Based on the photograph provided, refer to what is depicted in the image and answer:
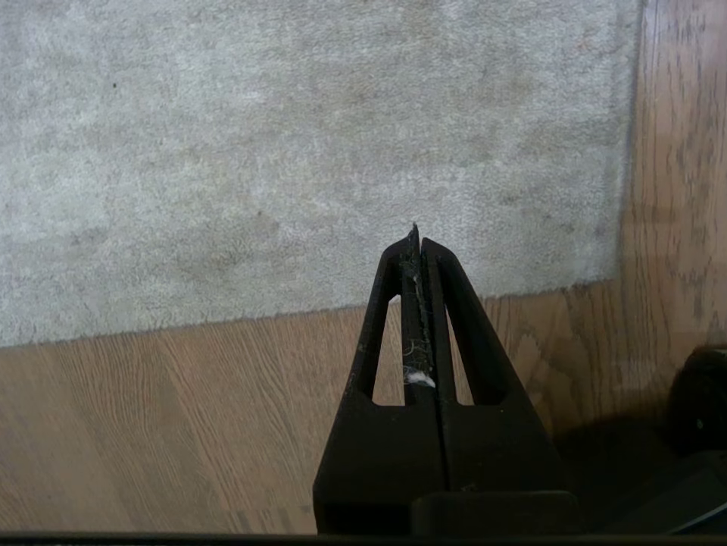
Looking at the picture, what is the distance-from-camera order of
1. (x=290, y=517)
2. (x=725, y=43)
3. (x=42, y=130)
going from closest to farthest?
(x=725, y=43)
(x=42, y=130)
(x=290, y=517)

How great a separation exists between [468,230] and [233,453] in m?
0.399

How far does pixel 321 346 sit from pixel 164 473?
0.296 meters

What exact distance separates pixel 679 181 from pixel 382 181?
0.902ft

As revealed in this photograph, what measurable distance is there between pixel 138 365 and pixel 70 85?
0.300 metres

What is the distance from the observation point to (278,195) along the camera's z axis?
18.11 inches

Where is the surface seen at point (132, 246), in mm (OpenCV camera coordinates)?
(-231, -25, 491)

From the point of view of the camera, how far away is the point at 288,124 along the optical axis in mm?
434

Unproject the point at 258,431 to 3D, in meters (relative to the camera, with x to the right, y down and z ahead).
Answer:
(-0.127, 0.191, 0.587)

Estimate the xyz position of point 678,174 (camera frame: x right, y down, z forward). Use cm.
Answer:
(29.0, -9.0, 44.1)

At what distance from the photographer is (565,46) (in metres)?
0.396

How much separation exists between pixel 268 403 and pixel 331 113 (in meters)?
0.333

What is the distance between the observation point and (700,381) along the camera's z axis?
478mm

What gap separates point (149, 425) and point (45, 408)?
5.34 inches

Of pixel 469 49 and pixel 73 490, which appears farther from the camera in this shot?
pixel 73 490

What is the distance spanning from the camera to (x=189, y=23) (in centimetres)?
40.7

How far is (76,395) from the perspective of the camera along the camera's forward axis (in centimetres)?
59.4

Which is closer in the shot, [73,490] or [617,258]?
[617,258]

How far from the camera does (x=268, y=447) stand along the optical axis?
0.596 meters

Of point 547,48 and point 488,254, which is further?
point 488,254

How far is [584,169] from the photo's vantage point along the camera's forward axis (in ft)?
1.412

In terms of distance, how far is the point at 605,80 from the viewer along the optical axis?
40.3 centimetres

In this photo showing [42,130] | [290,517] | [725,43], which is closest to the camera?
[725,43]
